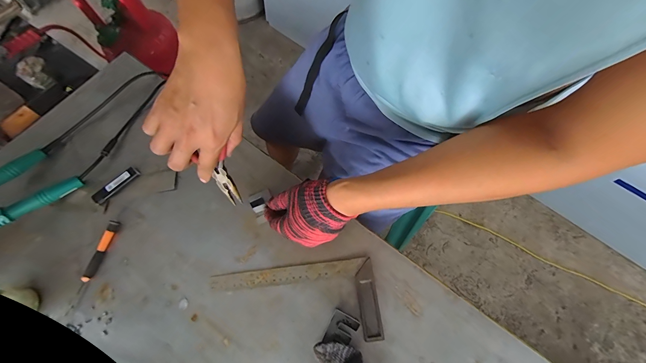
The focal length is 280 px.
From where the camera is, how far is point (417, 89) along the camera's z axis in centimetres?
31.8

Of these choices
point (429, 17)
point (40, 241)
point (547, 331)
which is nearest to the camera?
point (429, 17)

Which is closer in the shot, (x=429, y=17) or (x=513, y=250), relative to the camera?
(x=429, y=17)

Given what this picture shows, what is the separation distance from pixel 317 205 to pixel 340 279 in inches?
5.58

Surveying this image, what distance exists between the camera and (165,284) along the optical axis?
0.425 m

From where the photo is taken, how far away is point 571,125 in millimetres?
230

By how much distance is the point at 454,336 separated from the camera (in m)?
0.391

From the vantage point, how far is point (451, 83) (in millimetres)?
286

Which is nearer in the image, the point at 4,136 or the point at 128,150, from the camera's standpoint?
the point at 128,150

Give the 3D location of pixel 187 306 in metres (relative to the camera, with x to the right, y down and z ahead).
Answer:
(-0.205, 0.188, 0.414)

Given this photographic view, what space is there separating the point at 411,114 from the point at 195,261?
1.277ft

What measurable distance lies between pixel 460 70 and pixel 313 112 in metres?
0.337

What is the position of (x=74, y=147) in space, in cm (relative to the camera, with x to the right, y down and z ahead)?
(-46.9, -6.4, 51.9)

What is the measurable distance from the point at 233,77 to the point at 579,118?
316 mm

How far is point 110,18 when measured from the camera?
1.052 metres

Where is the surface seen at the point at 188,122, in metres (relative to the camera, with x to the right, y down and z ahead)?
(-0.142, -0.062, 0.291)

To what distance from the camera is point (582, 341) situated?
101.6 cm

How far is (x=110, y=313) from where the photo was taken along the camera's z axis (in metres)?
0.414

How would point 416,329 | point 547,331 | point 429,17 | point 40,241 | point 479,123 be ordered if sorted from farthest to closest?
point 547,331 > point 40,241 > point 416,329 > point 479,123 > point 429,17

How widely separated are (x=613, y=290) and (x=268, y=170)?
4.688ft

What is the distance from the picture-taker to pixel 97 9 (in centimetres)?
101.1

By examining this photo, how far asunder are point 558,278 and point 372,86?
1.248 meters

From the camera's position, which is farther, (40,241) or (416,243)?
(416,243)
